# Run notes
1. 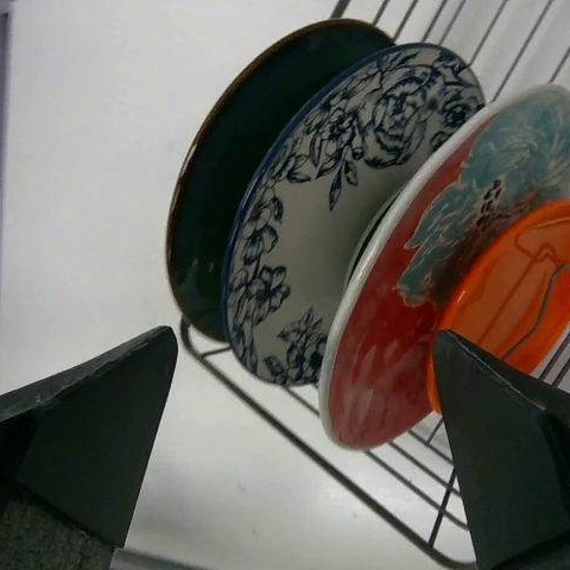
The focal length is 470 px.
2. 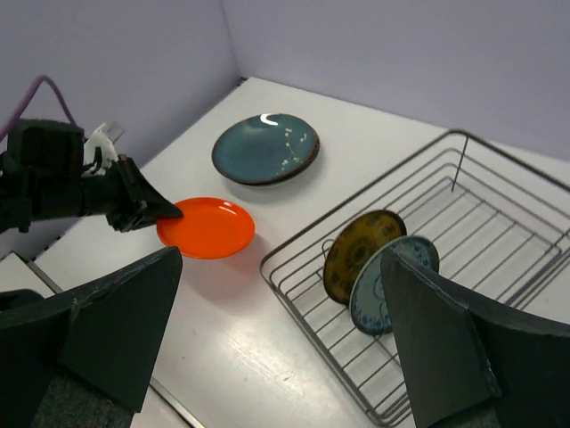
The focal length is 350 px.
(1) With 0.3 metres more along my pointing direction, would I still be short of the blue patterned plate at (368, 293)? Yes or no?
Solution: no
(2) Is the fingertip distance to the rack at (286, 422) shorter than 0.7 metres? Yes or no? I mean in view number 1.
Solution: yes
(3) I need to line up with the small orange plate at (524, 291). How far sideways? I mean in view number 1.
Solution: 0.117 metres to the right, roughly.
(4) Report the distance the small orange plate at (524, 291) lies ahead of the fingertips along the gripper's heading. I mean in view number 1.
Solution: About 0.079 metres.
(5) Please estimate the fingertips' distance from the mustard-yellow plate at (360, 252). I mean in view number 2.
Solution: Roughly 0.361 metres.
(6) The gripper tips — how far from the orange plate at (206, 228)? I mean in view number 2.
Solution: The gap is 0.441 metres.
